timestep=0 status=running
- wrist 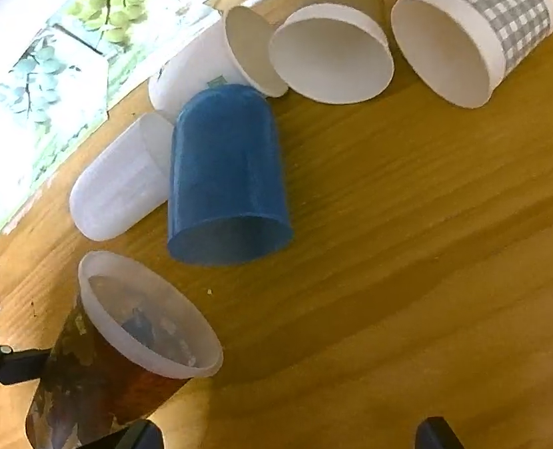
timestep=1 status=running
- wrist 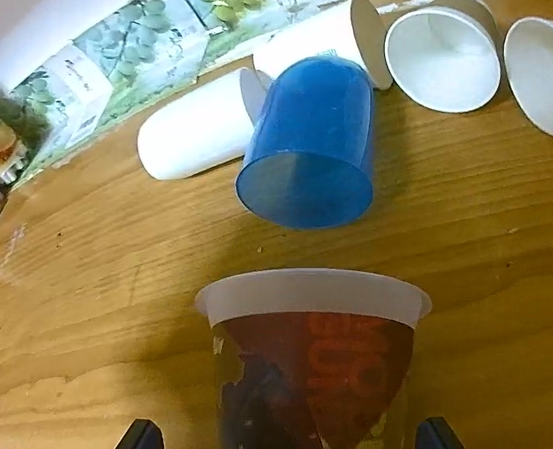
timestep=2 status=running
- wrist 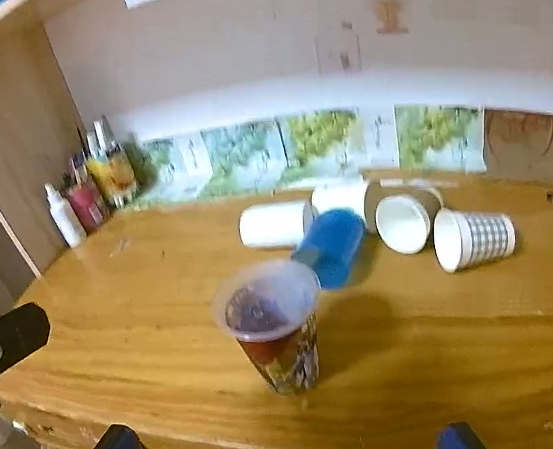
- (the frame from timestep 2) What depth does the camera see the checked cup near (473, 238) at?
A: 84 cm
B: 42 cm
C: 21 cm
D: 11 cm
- B: 42 cm
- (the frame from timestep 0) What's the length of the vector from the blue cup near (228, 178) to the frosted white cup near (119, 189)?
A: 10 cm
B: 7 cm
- A: 10 cm
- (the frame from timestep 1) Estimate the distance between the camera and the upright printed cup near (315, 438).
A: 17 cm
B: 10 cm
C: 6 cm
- B: 10 cm
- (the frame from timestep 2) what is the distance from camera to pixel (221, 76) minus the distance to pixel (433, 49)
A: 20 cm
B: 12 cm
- B: 12 cm
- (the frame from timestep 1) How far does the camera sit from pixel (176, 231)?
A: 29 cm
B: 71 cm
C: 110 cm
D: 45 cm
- A: 29 cm
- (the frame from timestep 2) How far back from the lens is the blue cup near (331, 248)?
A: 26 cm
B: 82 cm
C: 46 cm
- C: 46 cm
